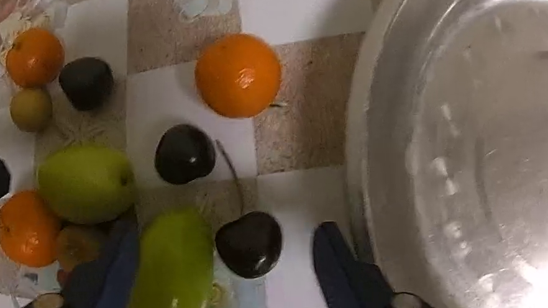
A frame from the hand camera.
In the picture, would the steel plate at [533, 158] be moved right or left to get to the dark cherry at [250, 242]?
Left

From this view, does the dark cherry appear wider than 0.01 m? (Y/N)
Y

The steel plate at [533, 158] doesn't move. Which direction in the frame, up or down, does the dark cherry have to travel to reach it?
Up

